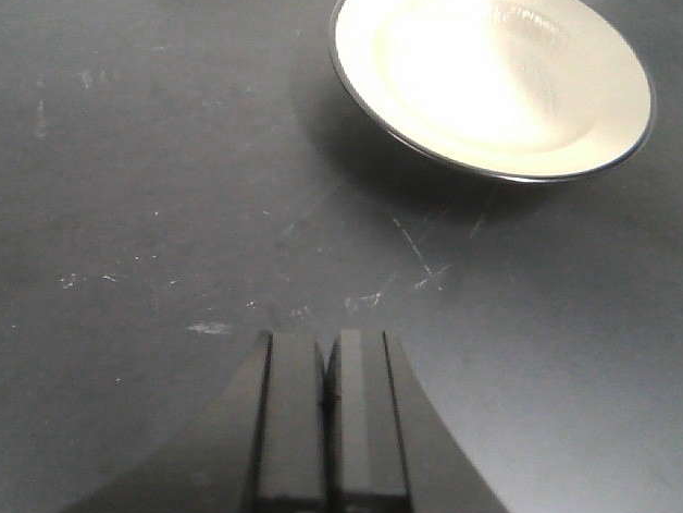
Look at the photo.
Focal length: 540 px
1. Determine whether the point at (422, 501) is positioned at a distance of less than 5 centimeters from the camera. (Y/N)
N
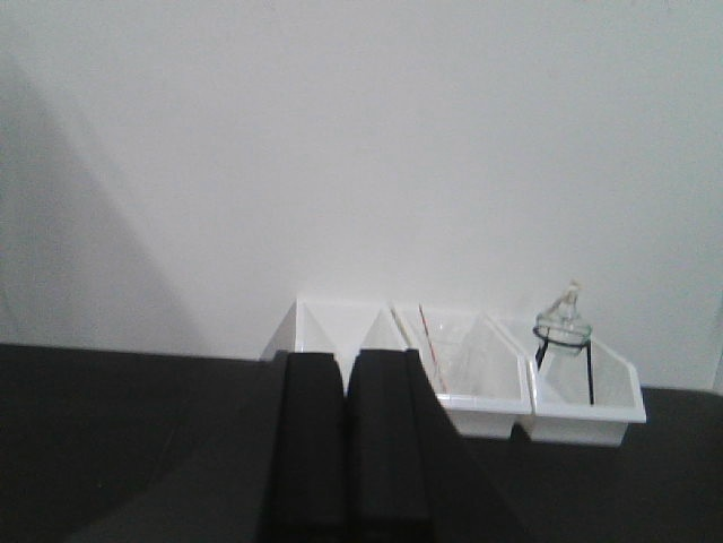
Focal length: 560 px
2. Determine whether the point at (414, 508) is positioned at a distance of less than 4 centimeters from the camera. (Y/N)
N
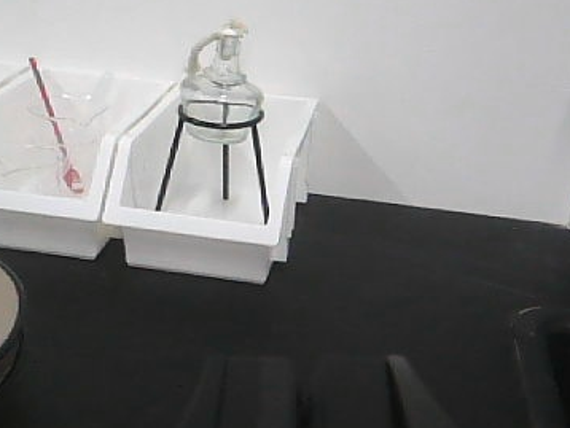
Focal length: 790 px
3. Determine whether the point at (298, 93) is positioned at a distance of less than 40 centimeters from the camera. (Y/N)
N
